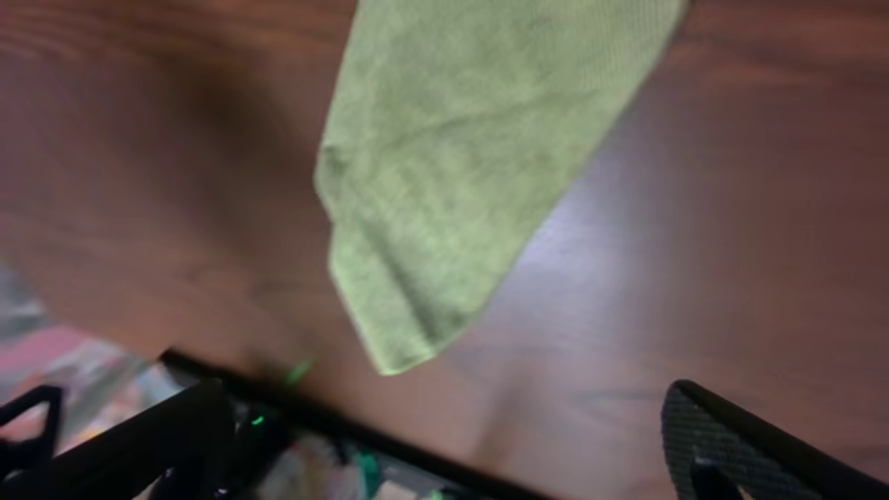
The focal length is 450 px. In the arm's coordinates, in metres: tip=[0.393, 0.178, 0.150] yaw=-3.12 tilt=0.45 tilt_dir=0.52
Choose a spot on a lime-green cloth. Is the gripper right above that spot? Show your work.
Lime-green cloth: at (486, 88)
Where the gripper would land: (570, 145)
Gap right in the image ≈ -0.041 m
Gap up in the image ≈ 0.022 m
Image right, in the arm's axes = (cos(yaw), sin(yaw)) = (cos(-3.12), sin(-3.12)) = (-1.000, -0.022)
Image up, in the arm's axes = (-sin(yaw), cos(yaw)) = (0.022, -1.000)
Move = gap right * image right + gap up * image up = -0.041 * (-1.000, -0.022) + 0.022 * (0.022, -1.000) = (0.041, -0.021) m
Target = tip + move = (0.393, 0.178) + (0.041, -0.021) = (0.434, 0.157) m
Length of the move = sqrt(0.041^2 + (-0.021)^2) = 0.046 m
Lined up (within 0.02 m)? 0.046 >= 0.02, so no
